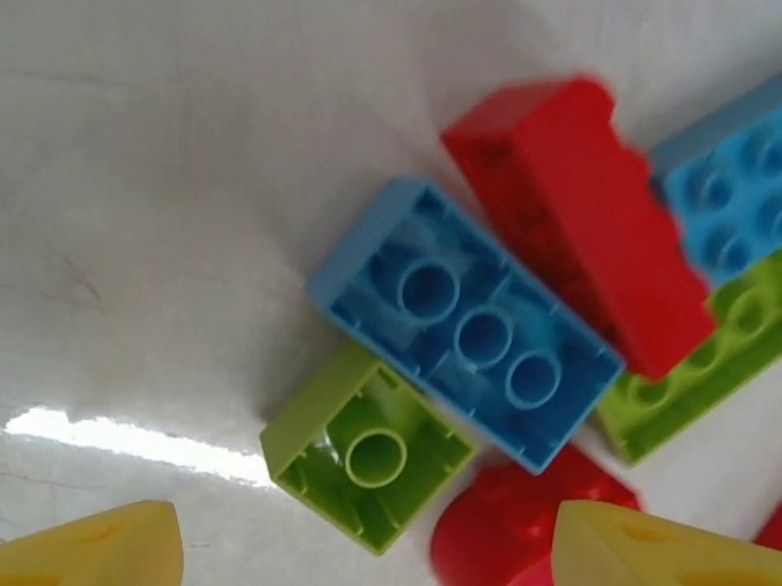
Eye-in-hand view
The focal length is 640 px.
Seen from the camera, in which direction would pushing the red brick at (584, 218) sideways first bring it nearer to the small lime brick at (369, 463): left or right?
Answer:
left
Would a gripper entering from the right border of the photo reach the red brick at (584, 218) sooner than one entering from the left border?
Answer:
yes
